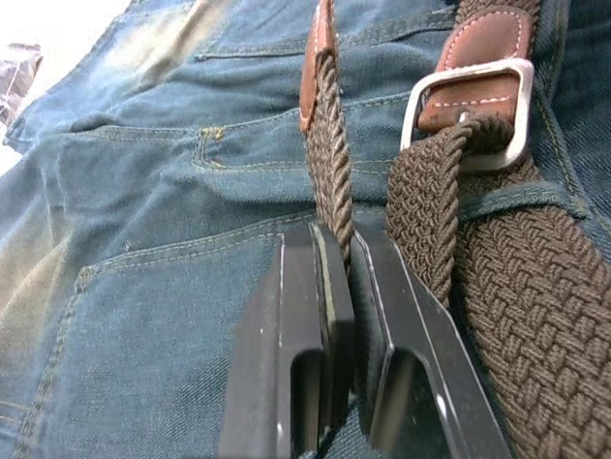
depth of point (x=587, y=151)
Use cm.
Approx. 11.9 cm
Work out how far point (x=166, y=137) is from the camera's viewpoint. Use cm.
Approx. 23.9 cm
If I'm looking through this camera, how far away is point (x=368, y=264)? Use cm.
Approx. 7.1 cm
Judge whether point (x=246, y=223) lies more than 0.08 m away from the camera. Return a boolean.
True
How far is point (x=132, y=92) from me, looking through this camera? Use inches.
Approx. 12.4 in
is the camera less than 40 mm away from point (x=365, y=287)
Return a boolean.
False
